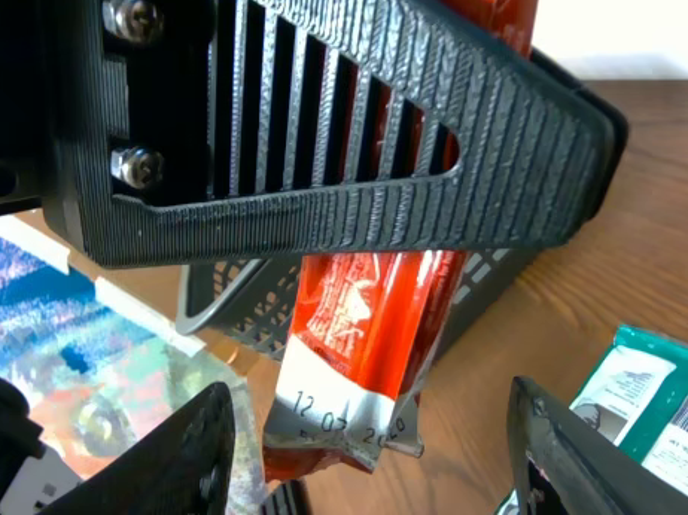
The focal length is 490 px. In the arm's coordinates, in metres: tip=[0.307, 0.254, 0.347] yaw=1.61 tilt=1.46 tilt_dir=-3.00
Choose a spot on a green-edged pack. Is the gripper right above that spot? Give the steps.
Green-edged pack: pixel (679, 404)
Where the gripper would land: (360, 422)
Error right in the picture ≈ 0.027 m
Error up in the picture ≈ 0.189 m
Picture right, in the arm's axes = (cos(yaw), sin(yaw)) = (cos(1.61), sin(1.61)) = (-0.039, 0.999)
Picture up, in the arm's axes = (-sin(yaw), cos(yaw)) = (-0.999, -0.039)
Move = error right * picture right + error up * picture up = 0.027 * (-0.039, 0.999) + 0.189 * (-0.999, -0.039) = (-0.190, 0.020) m
Goal = tip + move = (0.307, 0.254) + (-0.190, 0.020) = (0.117, 0.274) m
Distance to move = sqrt((-0.190)^2 + 0.020^2) = 0.191 m
Lined up (within 0.02 m)? 0.191 >= 0.02, so no
